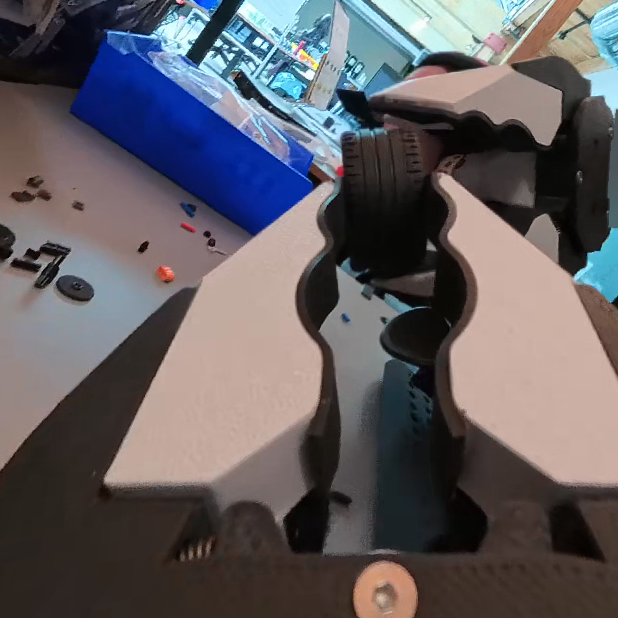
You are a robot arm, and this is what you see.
The distance separating the spot at pixel (53, 131) and the blue bin near (197, 132) is roughly 14.2 centimetres.
The range from the camera to the blue bin near (197, 132) is 61.0 centimetres.
The z-distance from the camera to the spot at pixel (74, 180) is 49.9 centimetres.
Weighing the spot at pixel (247, 184) against the spot at pixel (78, 365) for camera distance, the nearer is the spot at pixel (78, 365).
The distance separating the spot at pixel (247, 184) and the spot at pixel (348, 389) is roughly 28.1 centimetres.
Along the camera's viewing axis, the spot at pixel (348, 389) is 52.2 centimetres out.
